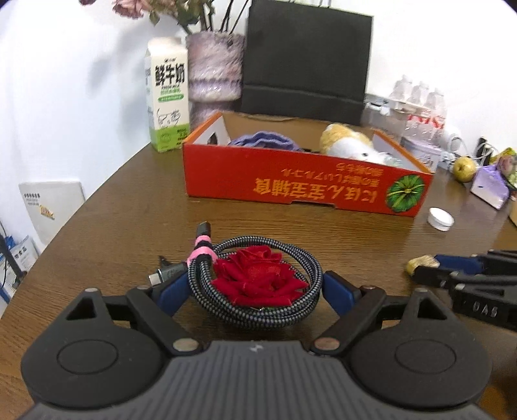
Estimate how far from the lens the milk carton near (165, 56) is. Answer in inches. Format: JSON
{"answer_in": 13.5}
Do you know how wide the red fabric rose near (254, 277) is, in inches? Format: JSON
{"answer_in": 1.8}
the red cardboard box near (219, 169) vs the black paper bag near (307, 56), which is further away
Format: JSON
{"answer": "black paper bag"}
